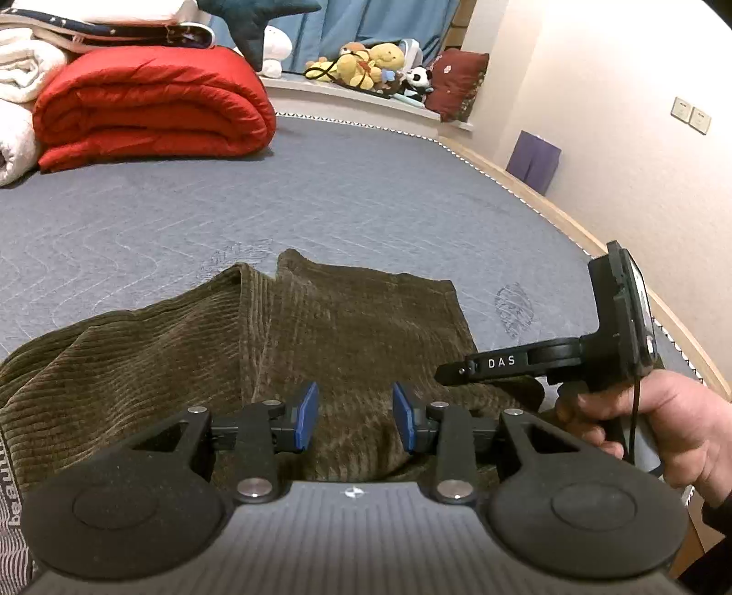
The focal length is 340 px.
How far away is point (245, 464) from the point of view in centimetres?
6.8

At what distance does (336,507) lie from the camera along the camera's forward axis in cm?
5.7

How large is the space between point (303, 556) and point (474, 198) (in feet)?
3.122

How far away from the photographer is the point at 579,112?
105.3cm

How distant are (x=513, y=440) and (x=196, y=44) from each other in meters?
0.912

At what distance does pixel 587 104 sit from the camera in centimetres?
100.9

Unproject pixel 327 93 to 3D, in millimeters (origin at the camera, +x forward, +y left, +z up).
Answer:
(1149, 104, 821)

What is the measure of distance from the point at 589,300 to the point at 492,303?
0.302m

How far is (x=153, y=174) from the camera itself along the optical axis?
0.559m

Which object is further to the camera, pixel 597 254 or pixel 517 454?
pixel 597 254

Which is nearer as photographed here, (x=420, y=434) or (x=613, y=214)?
(x=420, y=434)

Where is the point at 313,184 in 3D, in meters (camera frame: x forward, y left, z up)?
(0.664, 0.084, 0.243)

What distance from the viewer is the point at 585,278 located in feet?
2.176

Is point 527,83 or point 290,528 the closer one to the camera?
point 290,528

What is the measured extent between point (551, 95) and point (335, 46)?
45.28 inches

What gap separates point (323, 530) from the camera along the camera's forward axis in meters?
0.051

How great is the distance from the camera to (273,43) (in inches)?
38.67

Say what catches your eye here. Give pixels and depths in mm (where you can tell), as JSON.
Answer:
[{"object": "pants", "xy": [320, 330]}, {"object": "red blanket", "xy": [151, 105], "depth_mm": 521}, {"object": "grey mattress", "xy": [320, 192], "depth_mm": 635}]
